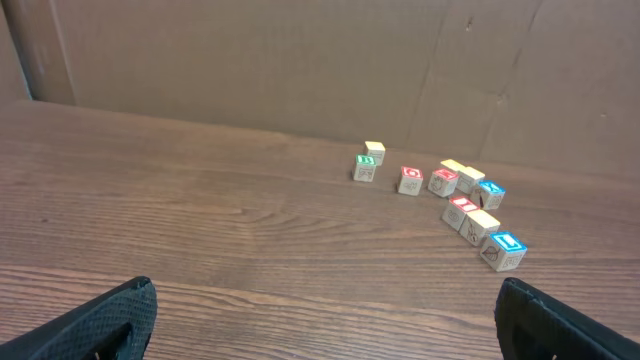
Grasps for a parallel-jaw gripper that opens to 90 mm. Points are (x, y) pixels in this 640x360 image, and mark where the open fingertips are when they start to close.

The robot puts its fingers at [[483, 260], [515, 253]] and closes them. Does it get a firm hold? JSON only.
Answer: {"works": true}

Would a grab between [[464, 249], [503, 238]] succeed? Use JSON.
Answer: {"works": false, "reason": "blocked"}

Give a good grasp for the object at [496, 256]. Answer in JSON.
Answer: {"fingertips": [[483, 265], [525, 260]]}

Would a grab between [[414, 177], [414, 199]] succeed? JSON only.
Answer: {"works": true}

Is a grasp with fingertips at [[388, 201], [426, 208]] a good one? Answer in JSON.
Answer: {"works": false, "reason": "misses"}

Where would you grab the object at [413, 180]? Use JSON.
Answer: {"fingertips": [[390, 184], [425, 190]]}

